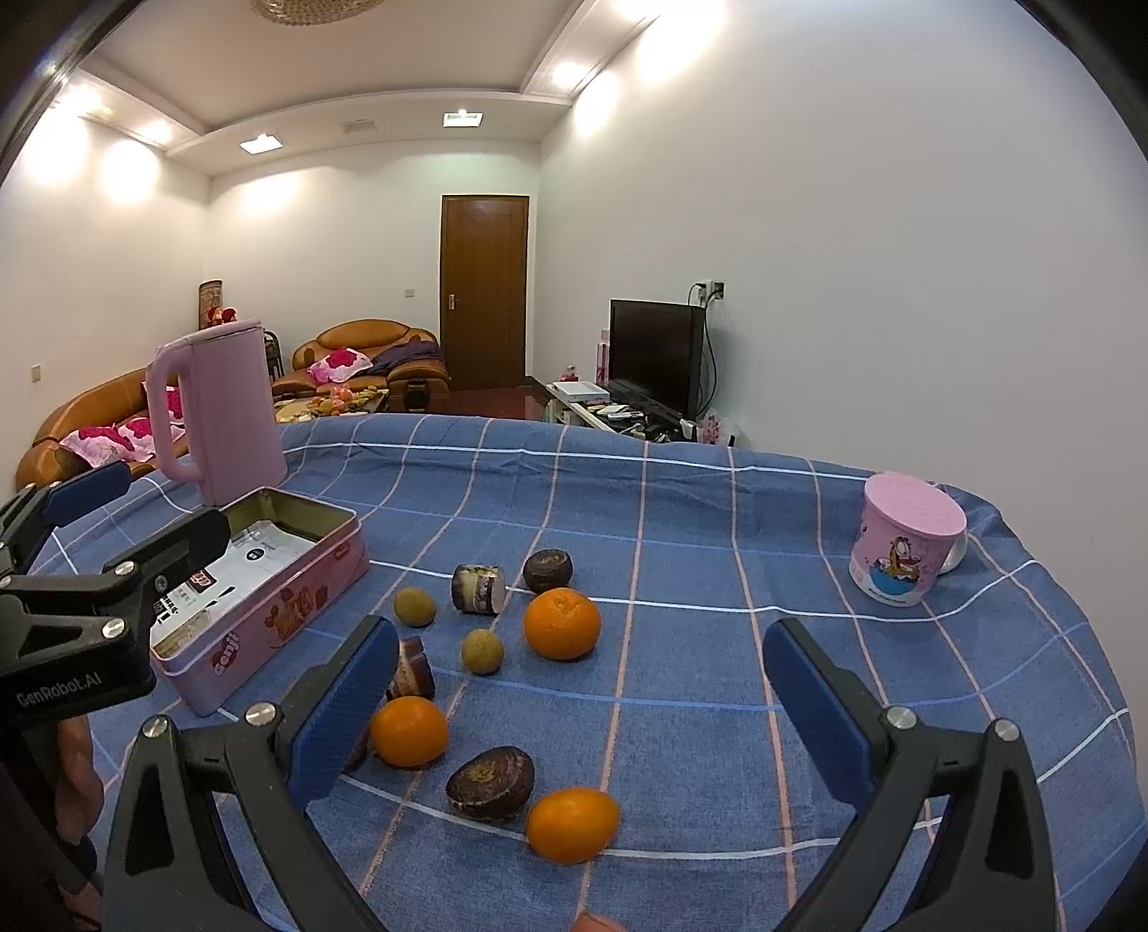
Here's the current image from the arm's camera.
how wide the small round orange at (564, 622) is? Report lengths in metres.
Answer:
Probably around 0.046 m.
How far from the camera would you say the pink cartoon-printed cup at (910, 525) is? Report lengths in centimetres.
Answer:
It's roughly 26.6 cm from the lens.
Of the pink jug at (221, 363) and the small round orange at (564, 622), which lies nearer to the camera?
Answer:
The small round orange, it seems.
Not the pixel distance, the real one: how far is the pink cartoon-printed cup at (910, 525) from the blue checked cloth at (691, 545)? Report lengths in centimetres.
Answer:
Roughly 19.6 cm in a straight line.
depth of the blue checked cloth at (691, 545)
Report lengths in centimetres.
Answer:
Depth: 38.7 cm.
